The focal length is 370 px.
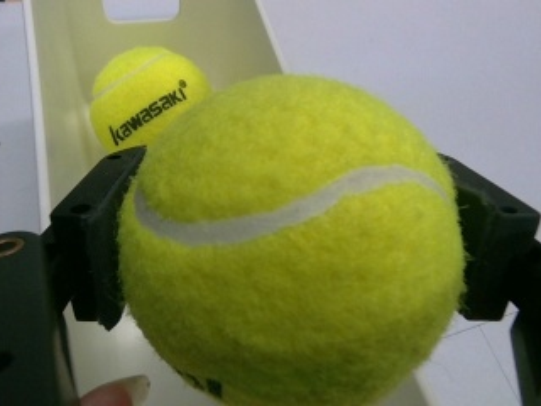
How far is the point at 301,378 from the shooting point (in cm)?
6.0

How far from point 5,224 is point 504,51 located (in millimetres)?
428

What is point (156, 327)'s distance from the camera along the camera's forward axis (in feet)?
0.214

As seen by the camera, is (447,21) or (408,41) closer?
(408,41)

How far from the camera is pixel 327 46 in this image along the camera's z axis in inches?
12.14

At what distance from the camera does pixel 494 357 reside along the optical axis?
21.5cm

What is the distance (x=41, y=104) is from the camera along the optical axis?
12.3 centimetres

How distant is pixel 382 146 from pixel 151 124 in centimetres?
13.8

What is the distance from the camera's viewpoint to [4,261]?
0.066 metres

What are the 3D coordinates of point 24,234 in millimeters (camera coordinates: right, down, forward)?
(-52, 7, 74)

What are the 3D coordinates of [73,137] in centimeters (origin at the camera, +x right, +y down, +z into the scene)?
(-10.1, -3.3, 18.2)

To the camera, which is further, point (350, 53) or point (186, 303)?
point (350, 53)

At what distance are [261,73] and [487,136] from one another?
21.6 cm

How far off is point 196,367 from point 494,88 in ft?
1.169

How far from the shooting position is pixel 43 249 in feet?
0.234

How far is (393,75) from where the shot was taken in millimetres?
308

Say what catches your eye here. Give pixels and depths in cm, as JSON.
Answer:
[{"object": "yellow tennis ball", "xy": [146, 93], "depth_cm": 17.2}]

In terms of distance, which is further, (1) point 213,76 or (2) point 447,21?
(2) point 447,21
